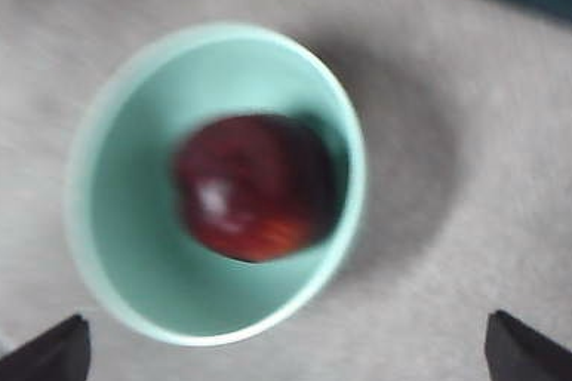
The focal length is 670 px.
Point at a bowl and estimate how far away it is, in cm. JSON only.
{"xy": [180, 294], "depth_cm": 26.5}
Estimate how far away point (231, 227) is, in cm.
24.2
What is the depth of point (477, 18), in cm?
27.7
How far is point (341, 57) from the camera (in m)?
0.30
